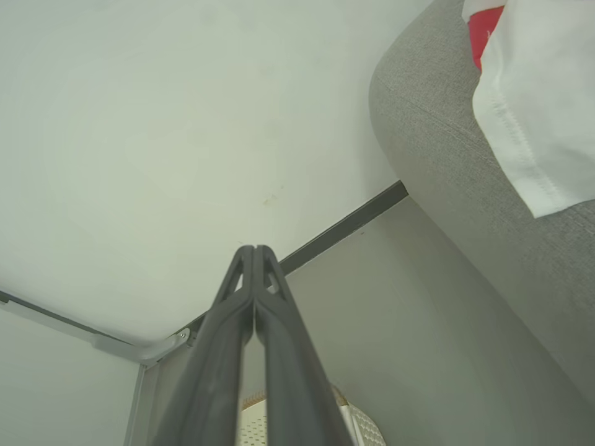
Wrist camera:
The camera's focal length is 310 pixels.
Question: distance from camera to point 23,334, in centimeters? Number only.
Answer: 64.5

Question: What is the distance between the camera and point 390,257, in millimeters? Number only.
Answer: 630

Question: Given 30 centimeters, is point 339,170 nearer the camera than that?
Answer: no

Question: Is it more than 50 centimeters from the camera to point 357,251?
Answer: yes

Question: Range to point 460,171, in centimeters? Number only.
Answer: 28.3

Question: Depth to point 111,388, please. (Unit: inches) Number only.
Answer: 29.4

